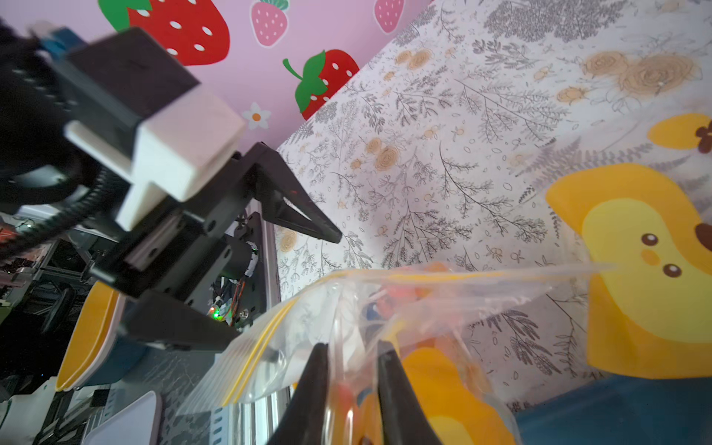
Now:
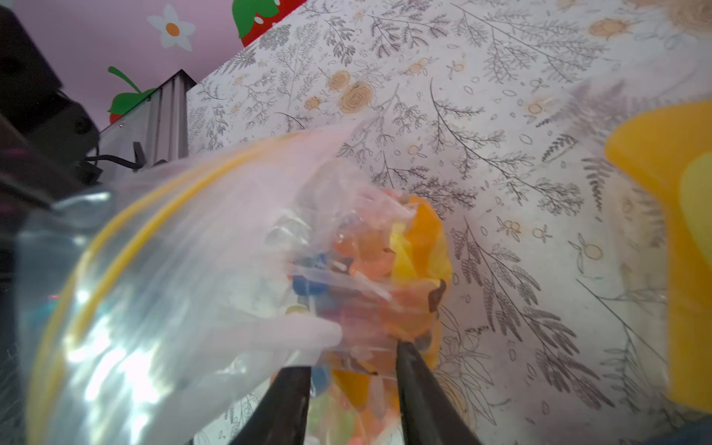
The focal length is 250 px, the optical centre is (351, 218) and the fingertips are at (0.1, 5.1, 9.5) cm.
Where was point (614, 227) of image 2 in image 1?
[567, 250]
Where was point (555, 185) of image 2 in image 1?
[527, 221]
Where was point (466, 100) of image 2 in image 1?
[465, 158]
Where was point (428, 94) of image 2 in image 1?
[437, 154]
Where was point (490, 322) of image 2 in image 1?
[480, 319]
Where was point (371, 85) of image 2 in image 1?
[397, 148]
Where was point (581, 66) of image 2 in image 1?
[549, 127]
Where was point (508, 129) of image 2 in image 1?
[495, 179]
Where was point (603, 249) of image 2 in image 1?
[559, 266]
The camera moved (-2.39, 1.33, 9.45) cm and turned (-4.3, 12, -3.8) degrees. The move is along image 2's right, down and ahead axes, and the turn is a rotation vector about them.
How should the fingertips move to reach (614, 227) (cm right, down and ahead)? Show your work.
In image 1: (567, 250)
Lens distortion: small
Without the rotation = (567, 250) rotated by (4.3, -12, 3.8) degrees = (486, 239)
Parallax in x = 486 - 614 = -128 px
Pixels from centre = 486 - 351 = 135 px
Depth = (focal length * move right - pixels from centre * move ahead) / parallax = (250 * (-2.39) - 135 * 9.45) / (-128) = (-597.5 - 1275.75) / (-128) = -1873.25 / (-128) = 14.6 cm
Right of the camera = (x - centre x) * depth / focal length = (614 - 351) * 14.6 / 250 = 15.4 cm
Down from the camera = (y - centre y) * depth / focal length = (227 - 218) * 14.6 / 250 = 0.5 cm
Offset = (right, down, depth) - fingertips = (15.4, 0.5, 14.6) - (0.1, 5.1, 9.5) = (15.3, -4.6, 5.1) cm
Between the fingers? no
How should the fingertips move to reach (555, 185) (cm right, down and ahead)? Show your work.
In image 1: (527, 221)
Lens distortion: small
Without the rotation = (527, 221) rotated by (4.3, -12, 3.8) degrees = (458, 212)
Parallax in x = 458 - 555 = -97 px
Pixels from centre = 458 - 351 = 107 px
Depth = (focal length * move right - pixels from centre * move ahead) / parallax = (250 * (-2.39) - 107 * 9.45) / (-97) = (-597.5 - 1011.15) / (-97) = -1608.65 / (-97) = 16.6 cm
Right of the camera: about 13.6 cm
Down from the camera: about -2.0 cm
Offset = (right, down, depth) - fingertips = (13.6, -2.0, 16.6) - (0.1, 5.1, 9.5) = (13.5, -7.1, 7.1) cm
Between the fingers? no
